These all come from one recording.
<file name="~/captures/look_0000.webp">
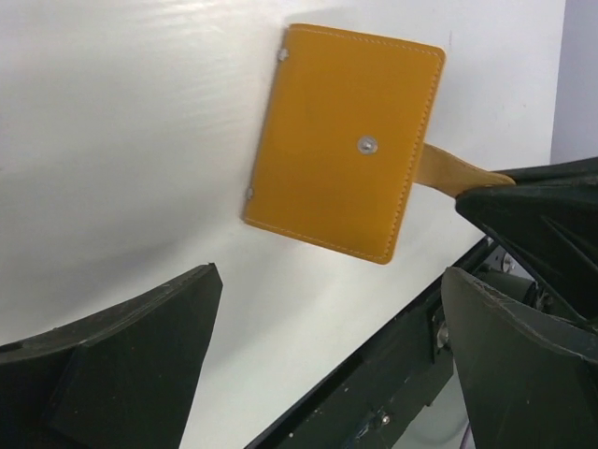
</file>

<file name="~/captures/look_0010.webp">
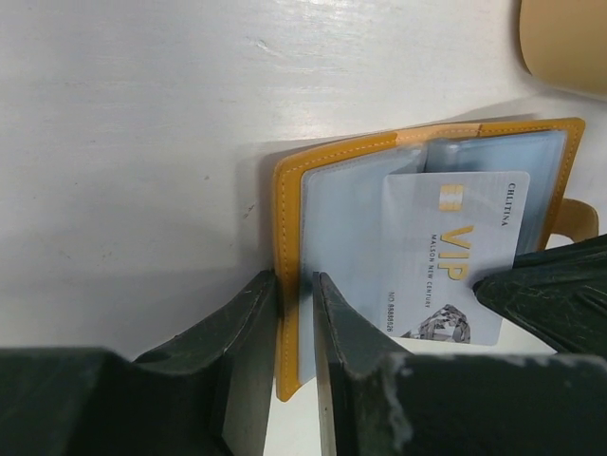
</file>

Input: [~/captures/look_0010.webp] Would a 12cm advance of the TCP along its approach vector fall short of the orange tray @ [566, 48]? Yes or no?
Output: No.
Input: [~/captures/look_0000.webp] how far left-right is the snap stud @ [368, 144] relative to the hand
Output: Right: 1.5cm.
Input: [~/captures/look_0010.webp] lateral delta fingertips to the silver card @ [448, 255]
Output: Right: 6.3cm.
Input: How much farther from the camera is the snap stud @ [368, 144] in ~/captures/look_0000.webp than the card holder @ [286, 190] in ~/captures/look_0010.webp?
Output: 5.8cm.
